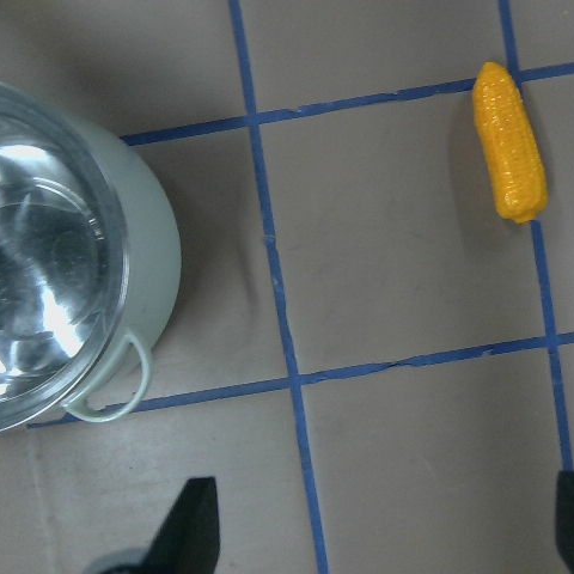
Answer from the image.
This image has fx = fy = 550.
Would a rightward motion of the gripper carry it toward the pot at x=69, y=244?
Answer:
Nope
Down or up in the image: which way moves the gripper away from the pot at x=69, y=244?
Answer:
down
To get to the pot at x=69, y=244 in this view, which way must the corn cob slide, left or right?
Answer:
left
